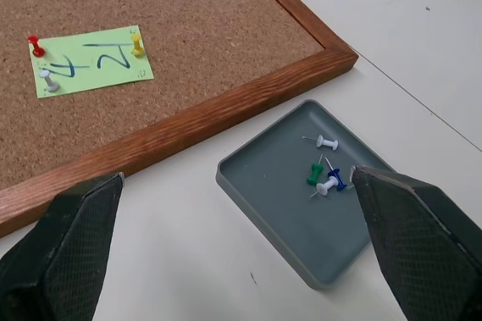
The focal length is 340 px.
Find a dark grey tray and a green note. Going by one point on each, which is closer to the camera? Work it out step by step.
Dark grey tray: at (318, 234), depth: about 20.2 cm
Green note: at (87, 61), depth: about 22.8 cm
Compare the depths: 20.2 < 22.8
Closer: dark grey tray
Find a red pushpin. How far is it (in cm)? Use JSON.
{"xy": [38, 52], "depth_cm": 22.4}
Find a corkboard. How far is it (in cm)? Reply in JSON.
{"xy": [234, 44], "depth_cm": 25.1}
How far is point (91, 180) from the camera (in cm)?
8.8
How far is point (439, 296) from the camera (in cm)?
6.5
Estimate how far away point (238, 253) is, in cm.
19.4
